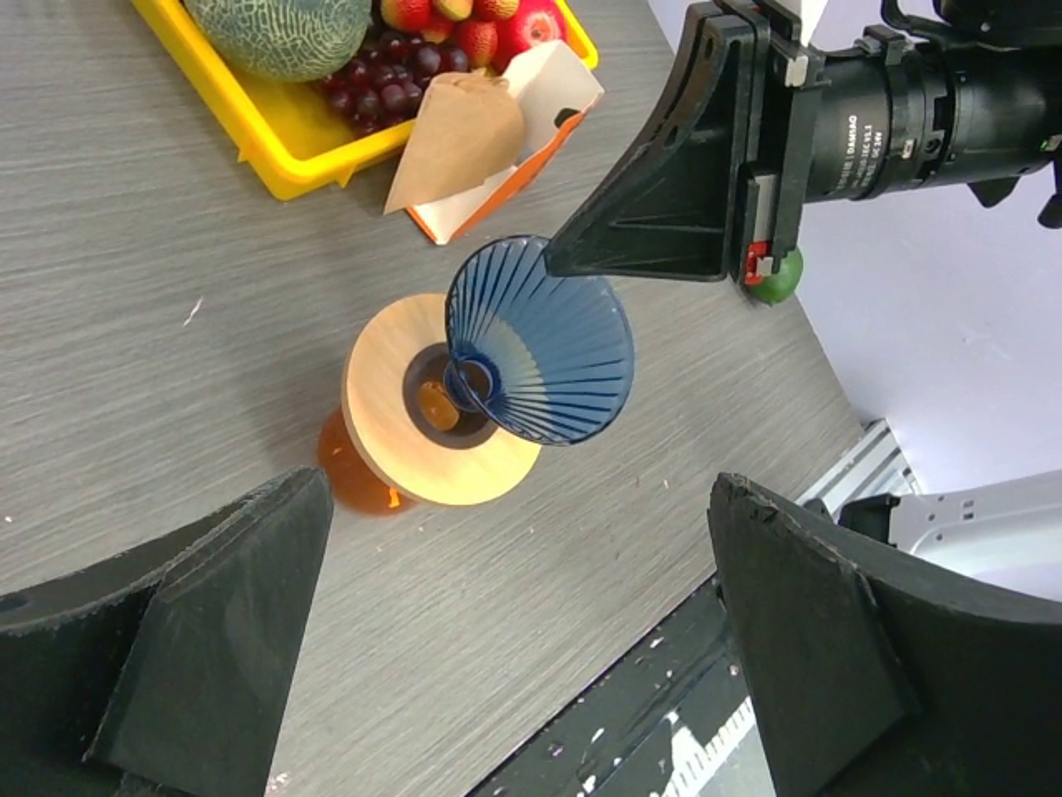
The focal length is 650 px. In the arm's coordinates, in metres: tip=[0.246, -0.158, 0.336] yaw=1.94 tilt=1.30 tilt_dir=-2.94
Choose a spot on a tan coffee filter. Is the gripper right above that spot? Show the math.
Tan coffee filter: at (452, 140)
Where the gripper would land: (259, 593)
Offset right in the picture ≈ 0.079 m
Offset up in the picture ≈ 0.331 m
Picture right, in the arm's axes = (cos(yaw), sin(yaw)) = (cos(1.94), sin(1.94)) = (-0.361, 0.933)
Picture up, in the arm's axes = (-sin(yaw), cos(yaw)) = (-0.933, -0.361)
Move = offset right × picture right + offset up × picture up = 0.079 × (-0.361, 0.933) + 0.331 × (-0.933, -0.361) = (-0.337, -0.046) m
New position = tip + move = (0.246, -0.158) + (-0.337, -0.046) = (-0.091, -0.204) m
Distance to move = √((-0.337)² + (-0.046)²) = 0.340 m
Lined up (within 0.02 m)? 0.340 ≥ 0.02, so no
